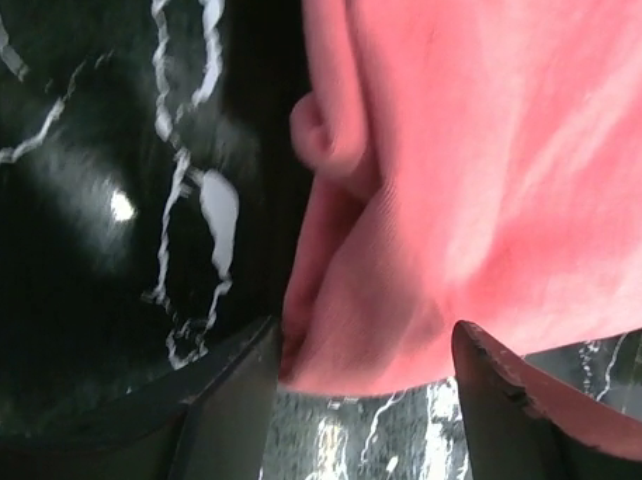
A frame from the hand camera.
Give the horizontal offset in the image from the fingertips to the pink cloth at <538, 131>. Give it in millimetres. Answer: 52 millimetres right, roughly.
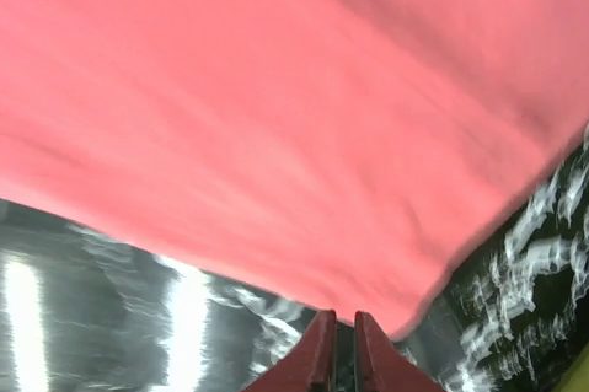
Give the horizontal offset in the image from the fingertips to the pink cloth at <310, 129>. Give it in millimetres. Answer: 13 millimetres left, roughly.
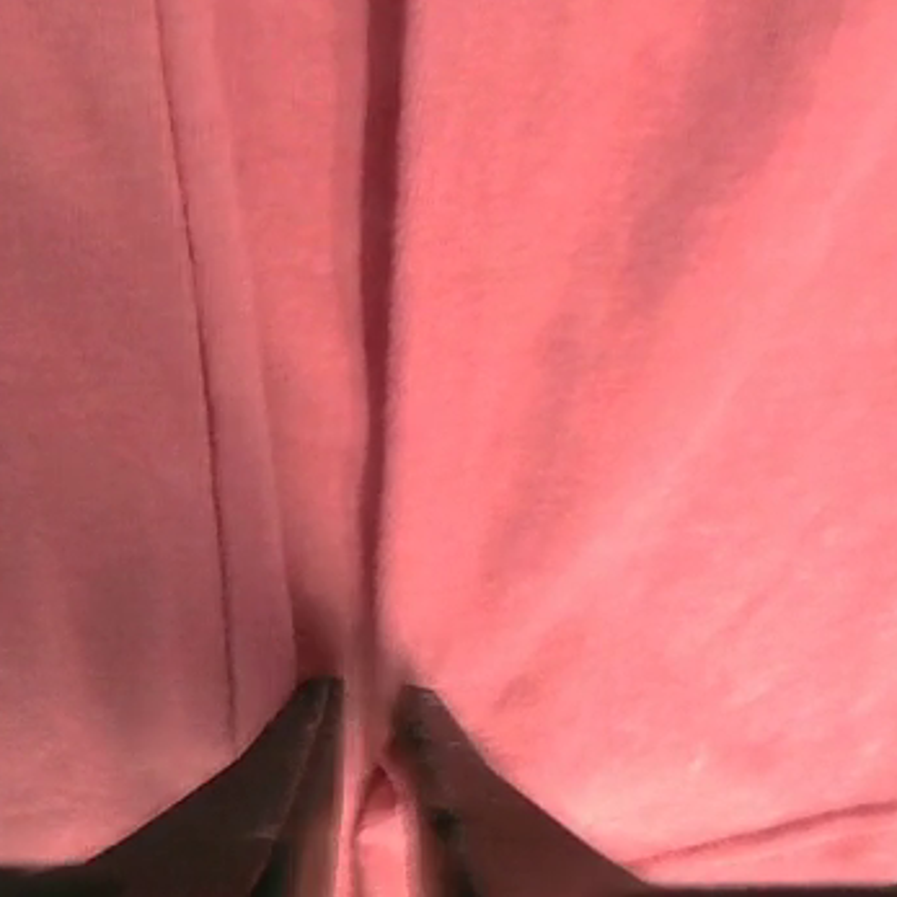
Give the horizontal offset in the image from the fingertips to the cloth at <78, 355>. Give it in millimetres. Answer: 31 millimetres left, roughly.
